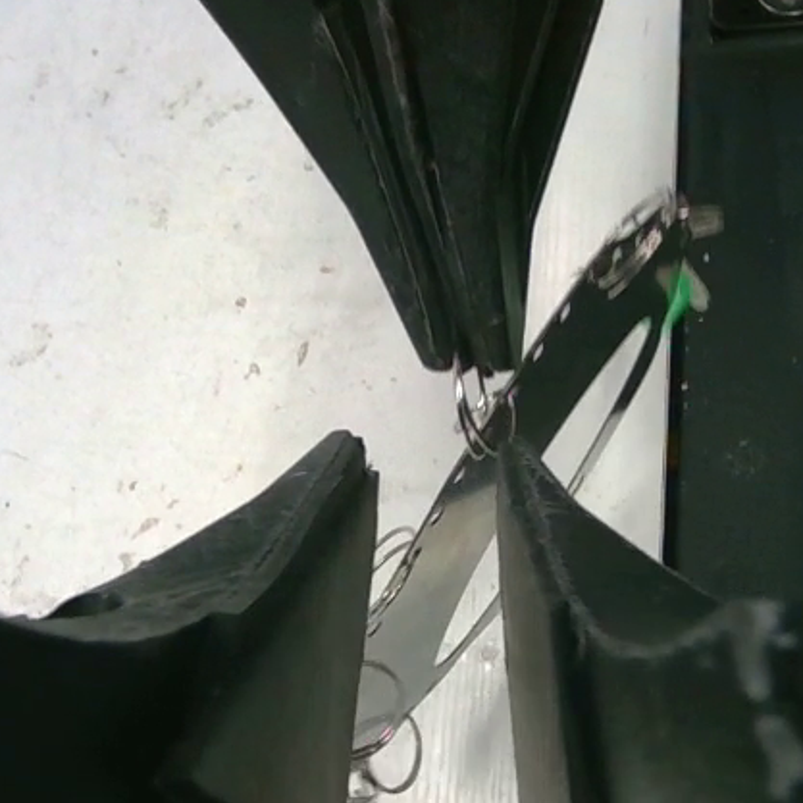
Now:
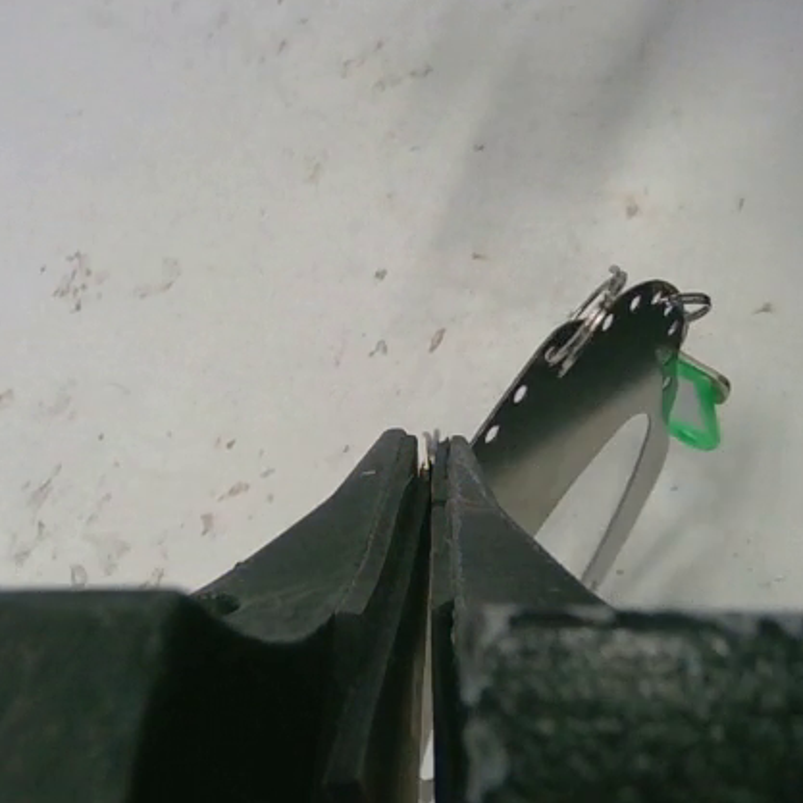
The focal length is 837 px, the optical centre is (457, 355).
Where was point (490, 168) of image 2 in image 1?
[322, 186]
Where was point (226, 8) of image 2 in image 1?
[42, 67]
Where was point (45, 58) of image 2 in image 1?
out of view
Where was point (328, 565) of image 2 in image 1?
on the gripper
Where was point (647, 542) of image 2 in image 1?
hidden
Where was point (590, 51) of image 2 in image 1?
hidden
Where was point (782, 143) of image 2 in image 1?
[572, 121]
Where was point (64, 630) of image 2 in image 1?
on the gripper
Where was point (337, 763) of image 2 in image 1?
on the gripper
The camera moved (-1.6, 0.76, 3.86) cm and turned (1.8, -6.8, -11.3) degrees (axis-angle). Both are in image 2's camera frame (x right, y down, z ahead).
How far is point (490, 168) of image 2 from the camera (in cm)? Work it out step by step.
In image 1: (322, 186)
Lens distortion: small
Without the rotation = (322, 186) rotated by (-1.8, 6.8, 11.3) degrees = (455, 201)
Disparity in x = 455 − 490 = -35 px
Pixels from centre = 455 − 457 = -2 px
Depth = (focal length × move right − pixels from centre × move ahead) ÷ disparity = (837 × (-1.6) − (-2) × 3.86) ÷ (-35) = (-1339.2 − (-7.72)) ÷ (-35) = -1331.48 ÷ (-35) = 38.0 cm
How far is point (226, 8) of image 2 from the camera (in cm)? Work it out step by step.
In image 1: (42, 67)
Lens distortion: small
Without the rotation = (42, 67) rotated by (-1.8, 6.8, 11.3) degrees = (220, 46)
Disparity in y = 46 − 8 = 38 px
Pixels from centre = 46 − 355 = -309 px
Depth = (focal length × move down − pixels from centre × move ahead) ÷ disparity = (837 × 0.76 − (-309) × 3.86) ÷ 38 = (636.12 − (-1192.74)) ÷ 38 = 1828.86 ÷ 38 = 48.1 cm
